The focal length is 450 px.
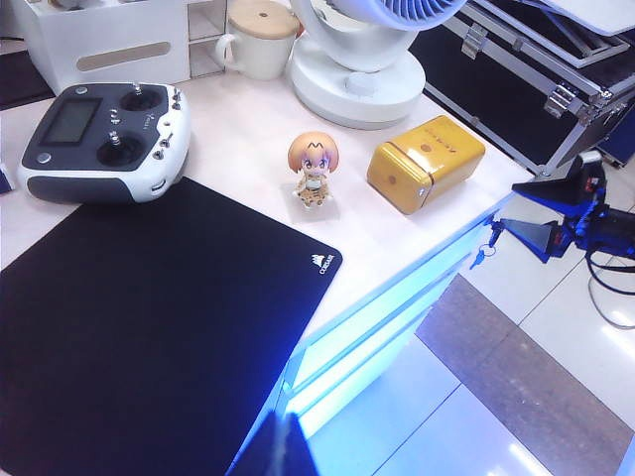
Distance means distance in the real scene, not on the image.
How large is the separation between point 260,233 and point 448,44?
1.643m

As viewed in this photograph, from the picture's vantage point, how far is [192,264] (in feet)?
1.505

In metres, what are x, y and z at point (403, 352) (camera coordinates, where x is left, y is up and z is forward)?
(-0.219, -0.322, 1.280)

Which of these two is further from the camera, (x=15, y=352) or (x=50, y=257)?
(x=50, y=257)

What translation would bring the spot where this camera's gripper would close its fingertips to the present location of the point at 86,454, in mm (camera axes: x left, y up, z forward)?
(170, -123, 243)

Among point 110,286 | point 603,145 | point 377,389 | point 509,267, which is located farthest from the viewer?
point 603,145

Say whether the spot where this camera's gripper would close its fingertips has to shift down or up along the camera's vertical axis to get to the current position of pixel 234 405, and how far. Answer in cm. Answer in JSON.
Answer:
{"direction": "down", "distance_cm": 10.2}

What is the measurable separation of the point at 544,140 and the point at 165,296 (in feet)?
5.367

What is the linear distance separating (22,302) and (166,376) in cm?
14.6

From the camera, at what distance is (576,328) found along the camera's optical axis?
145.1 centimetres

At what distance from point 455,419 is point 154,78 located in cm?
106.7

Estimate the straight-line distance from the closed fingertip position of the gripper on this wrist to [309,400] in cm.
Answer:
68.1

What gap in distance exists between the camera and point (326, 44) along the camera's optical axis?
24.51 inches

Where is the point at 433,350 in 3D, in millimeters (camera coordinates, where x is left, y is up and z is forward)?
(-308, -321, 1301)

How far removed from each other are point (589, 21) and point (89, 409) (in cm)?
175.8

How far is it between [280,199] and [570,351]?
4.038ft

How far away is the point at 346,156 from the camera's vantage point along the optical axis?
0.617 m

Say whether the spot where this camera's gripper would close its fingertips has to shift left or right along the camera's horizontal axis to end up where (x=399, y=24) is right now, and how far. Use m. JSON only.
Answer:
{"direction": "right", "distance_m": 0.097}

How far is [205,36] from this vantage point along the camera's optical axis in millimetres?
621

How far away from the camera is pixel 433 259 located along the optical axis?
0.589 metres

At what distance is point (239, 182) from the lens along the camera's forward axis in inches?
21.56

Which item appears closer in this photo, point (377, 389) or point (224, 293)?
point (224, 293)

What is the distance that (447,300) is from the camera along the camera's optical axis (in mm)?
1419

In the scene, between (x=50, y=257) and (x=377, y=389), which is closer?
(x=50, y=257)

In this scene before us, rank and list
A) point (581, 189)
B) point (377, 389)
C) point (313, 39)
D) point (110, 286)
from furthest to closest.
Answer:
point (377, 389) > point (313, 39) > point (581, 189) > point (110, 286)

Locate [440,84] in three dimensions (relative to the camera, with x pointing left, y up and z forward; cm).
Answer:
(-49.0, 66.5, 194.5)

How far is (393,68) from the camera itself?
68.6cm
